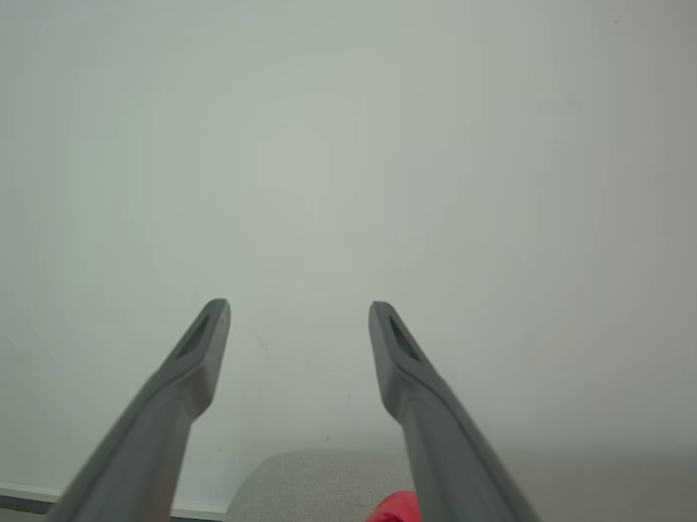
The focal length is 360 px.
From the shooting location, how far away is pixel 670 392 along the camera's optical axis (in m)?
0.46

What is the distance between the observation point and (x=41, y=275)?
0.40 m

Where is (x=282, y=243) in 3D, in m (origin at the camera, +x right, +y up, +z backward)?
(-0.077, 0.020, -0.397)

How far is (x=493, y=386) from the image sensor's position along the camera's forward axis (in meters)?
0.42

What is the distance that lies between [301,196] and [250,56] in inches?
6.61

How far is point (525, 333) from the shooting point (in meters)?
0.41

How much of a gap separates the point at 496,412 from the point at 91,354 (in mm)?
510

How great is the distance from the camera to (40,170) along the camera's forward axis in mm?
390

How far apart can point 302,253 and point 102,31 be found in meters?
0.35

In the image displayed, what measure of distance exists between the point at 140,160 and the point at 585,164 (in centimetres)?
49.2

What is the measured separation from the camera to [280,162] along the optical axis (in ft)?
1.29

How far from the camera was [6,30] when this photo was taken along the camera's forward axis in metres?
0.39

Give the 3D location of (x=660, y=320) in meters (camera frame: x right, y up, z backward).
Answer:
(0.368, -0.070, -0.445)

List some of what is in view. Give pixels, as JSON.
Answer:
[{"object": "seat", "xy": [311, 486]}]

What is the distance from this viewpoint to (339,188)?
0.40 m
